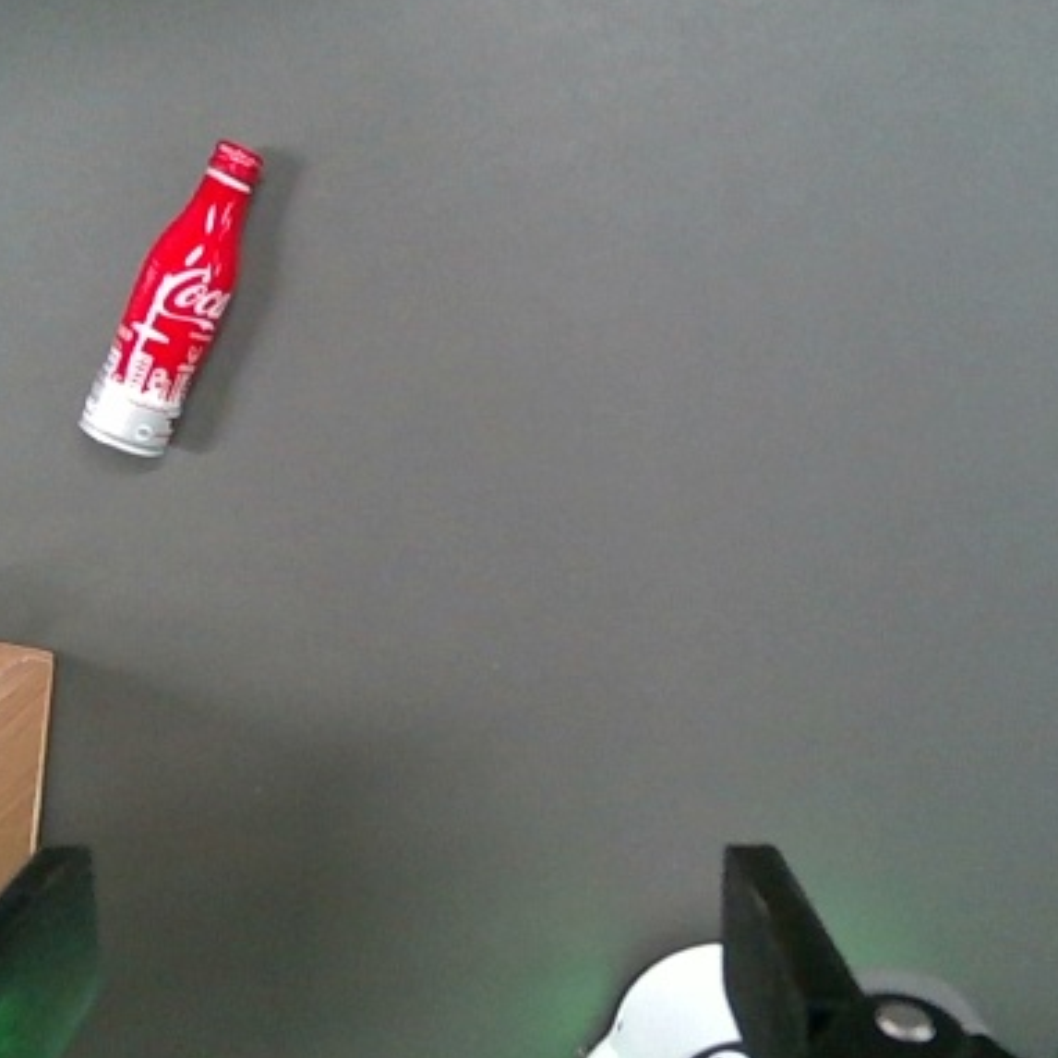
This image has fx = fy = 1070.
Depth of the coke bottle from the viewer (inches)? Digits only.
24.4
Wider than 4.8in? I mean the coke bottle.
No.
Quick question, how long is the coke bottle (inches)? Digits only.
7.7
